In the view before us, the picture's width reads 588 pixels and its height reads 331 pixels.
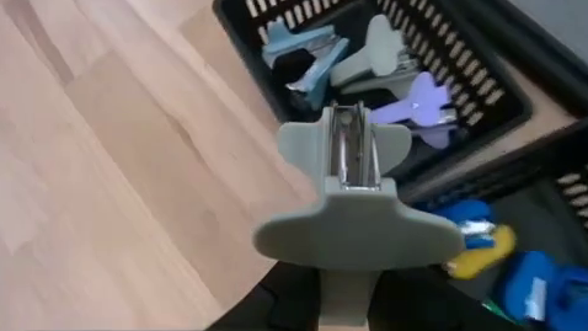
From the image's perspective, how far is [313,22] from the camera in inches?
10.95

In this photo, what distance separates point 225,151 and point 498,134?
0.166 meters

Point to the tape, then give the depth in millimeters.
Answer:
(530,278), 188 millimeters

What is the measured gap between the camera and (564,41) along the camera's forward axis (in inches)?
9.84

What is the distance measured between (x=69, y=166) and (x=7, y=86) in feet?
0.299

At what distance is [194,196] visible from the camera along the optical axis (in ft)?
0.870

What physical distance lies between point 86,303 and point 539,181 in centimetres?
28.9

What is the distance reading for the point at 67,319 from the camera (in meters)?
0.256

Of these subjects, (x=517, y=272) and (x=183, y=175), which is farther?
(x=183, y=175)

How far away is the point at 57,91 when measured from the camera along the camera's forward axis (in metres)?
0.307

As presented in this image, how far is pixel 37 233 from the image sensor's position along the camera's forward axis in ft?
0.908

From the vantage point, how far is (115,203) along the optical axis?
10.76 inches

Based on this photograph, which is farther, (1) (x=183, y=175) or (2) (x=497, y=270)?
(1) (x=183, y=175)

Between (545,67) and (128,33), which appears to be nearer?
(545,67)

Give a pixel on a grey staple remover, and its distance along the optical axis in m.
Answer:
[345, 199], 0.070 m

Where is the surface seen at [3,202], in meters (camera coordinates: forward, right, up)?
(0.288, -0.208, -0.027)

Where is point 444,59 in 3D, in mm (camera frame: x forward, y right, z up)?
(234, 88, 62)

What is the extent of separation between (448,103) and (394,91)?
33 millimetres

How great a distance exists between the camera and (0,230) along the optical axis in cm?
28.2
